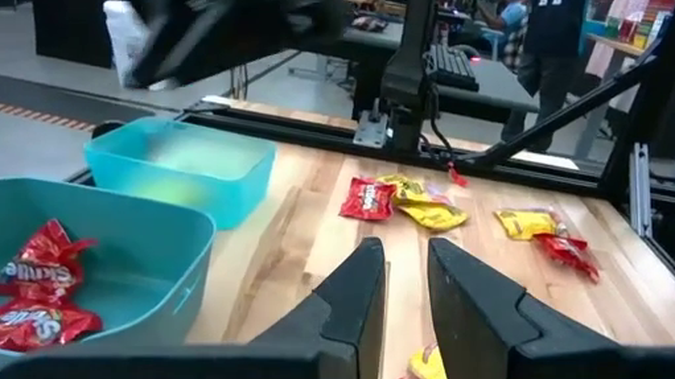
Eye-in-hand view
Operator: The red candy packet at 366,205: how wide (centimeters)? Just the number.
Robot: 5.9
